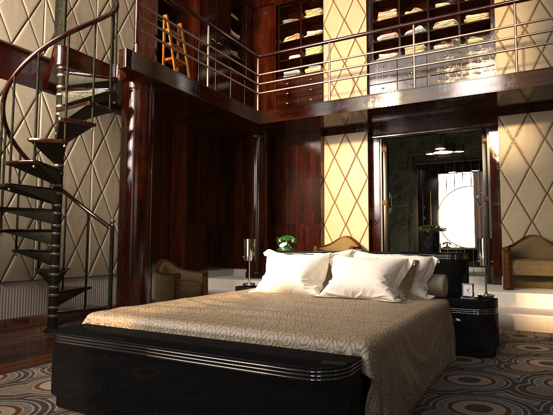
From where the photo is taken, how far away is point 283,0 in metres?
6.85

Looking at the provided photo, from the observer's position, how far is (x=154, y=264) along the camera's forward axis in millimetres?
5731

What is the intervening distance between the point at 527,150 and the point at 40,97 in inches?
196

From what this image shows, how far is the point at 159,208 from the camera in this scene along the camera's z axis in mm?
5823

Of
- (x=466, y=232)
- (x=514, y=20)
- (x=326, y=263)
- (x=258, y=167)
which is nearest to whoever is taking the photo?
(x=326, y=263)

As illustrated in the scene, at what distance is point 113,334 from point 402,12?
5625 millimetres

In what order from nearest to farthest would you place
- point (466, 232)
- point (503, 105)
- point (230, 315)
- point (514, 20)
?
point (230, 315) → point (514, 20) → point (503, 105) → point (466, 232)

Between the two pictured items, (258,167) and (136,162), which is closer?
(136,162)

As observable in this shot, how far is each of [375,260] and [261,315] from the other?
1.00 meters

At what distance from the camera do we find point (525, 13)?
526cm

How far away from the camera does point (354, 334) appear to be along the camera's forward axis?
1782 mm

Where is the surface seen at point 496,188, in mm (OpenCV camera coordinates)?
(2476, -216, 5401)

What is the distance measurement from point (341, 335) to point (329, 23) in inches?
216

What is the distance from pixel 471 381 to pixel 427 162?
5.47m

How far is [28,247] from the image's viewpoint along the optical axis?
4.34m

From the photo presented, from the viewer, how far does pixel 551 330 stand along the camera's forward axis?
391 cm

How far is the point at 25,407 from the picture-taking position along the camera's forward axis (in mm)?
2069

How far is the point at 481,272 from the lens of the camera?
694 cm

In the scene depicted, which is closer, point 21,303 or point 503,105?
point 21,303

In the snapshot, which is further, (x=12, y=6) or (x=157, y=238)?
(x=157, y=238)

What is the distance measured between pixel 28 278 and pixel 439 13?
218 inches

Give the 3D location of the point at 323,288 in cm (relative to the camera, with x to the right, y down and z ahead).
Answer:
(31, 54, 318)

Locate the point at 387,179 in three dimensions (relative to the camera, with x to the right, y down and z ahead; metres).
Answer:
(1.42, -0.36, 6.12)
